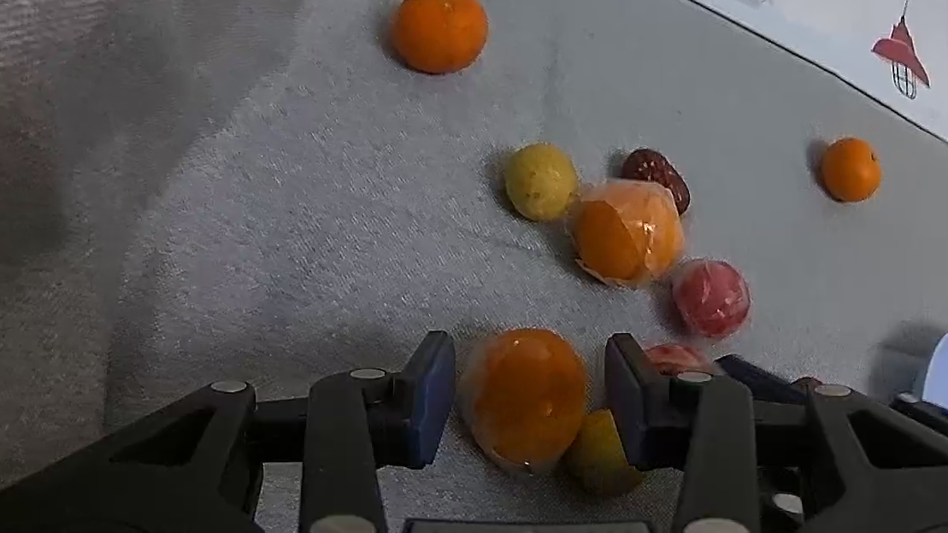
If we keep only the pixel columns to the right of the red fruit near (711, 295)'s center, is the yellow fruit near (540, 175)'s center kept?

No

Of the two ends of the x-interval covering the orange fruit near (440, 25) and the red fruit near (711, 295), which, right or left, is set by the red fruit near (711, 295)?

Right

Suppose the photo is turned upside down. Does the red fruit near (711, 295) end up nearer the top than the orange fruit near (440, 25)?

Yes

